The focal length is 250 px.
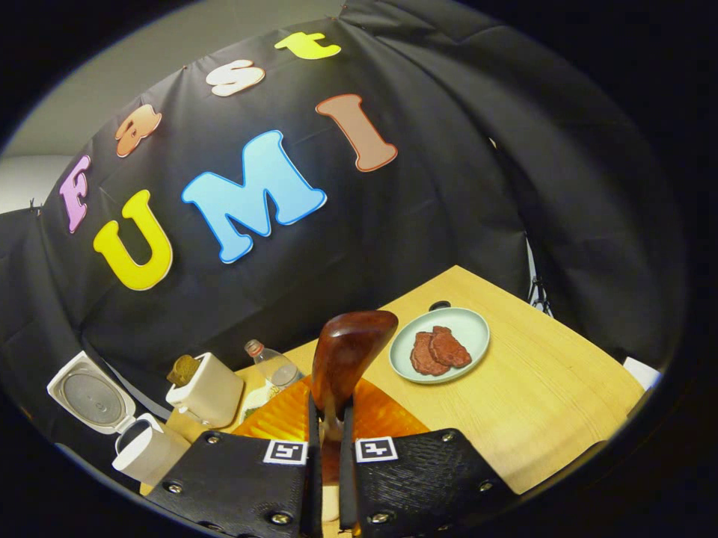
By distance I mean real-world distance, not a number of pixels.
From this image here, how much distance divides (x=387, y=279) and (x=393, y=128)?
542 millimetres

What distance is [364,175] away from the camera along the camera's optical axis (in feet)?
2.121

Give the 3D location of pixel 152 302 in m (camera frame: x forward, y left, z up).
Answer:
(0.587, 0.692, -0.131)

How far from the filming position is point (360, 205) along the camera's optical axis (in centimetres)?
66.9

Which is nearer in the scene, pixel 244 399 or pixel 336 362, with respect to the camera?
pixel 336 362

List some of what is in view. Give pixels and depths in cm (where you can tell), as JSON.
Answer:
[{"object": "rice cooker", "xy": [147, 447]}, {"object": "wooden table", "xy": [542, 404]}, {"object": "wooden spoon", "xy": [348, 355], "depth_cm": 7.8}, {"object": "pale plate", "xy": [467, 320], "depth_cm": 45.5}]

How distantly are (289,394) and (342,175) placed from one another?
2.127ft

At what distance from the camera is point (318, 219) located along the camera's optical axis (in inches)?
25.64

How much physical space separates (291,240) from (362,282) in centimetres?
25.3

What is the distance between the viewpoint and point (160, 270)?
0.577m

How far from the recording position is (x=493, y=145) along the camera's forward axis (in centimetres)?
53.5

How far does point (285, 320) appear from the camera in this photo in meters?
0.709

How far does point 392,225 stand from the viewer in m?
0.704

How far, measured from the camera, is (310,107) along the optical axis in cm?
55.5

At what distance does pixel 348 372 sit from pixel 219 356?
836 mm

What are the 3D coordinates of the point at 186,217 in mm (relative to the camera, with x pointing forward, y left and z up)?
(563, 503, 180)

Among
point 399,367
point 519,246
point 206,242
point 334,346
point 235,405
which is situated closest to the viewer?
point 334,346

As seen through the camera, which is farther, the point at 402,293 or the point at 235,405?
the point at 402,293
